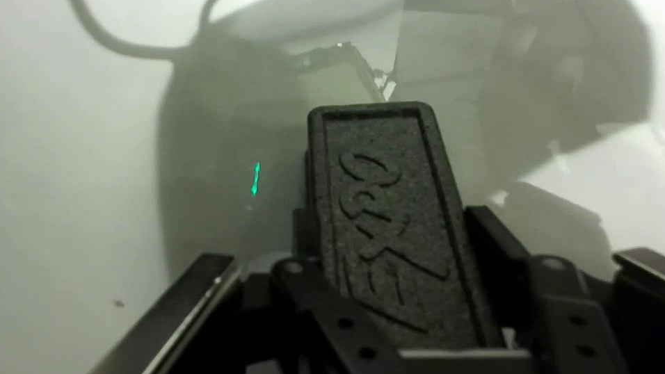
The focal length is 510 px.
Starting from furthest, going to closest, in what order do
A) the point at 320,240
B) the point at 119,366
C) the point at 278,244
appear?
the point at 278,244 > the point at 320,240 > the point at 119,366

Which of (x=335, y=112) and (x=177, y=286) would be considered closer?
(x=177, y=286)

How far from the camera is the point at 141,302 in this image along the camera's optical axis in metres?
0.185

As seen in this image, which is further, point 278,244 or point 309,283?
point 278,244

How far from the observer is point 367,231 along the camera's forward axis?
0.155 metres

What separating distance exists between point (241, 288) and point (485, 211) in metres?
0.083

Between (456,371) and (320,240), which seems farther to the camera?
(320,240)

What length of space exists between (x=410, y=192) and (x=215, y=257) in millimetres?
70

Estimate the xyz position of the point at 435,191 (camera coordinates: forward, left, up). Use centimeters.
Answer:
(16.7, -3.3, -0.1)

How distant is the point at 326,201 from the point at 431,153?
0.041 m

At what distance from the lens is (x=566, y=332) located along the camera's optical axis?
0.095 metres

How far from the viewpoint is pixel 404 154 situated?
0.576 feet

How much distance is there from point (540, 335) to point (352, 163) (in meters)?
0.089

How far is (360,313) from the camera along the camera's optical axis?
9.8 centimetres

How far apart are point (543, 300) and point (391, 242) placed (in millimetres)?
53

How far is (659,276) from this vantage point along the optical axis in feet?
0.390

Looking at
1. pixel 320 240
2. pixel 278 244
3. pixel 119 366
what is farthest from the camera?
pixel 278 244

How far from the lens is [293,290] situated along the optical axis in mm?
110

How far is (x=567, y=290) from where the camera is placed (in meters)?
0.114

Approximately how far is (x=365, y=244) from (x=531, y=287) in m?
0.050

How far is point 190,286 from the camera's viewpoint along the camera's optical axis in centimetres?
11.1

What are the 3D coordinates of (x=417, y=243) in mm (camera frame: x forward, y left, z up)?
(152, -25, -17)

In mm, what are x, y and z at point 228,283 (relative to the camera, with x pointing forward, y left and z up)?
(112, 23, -21)
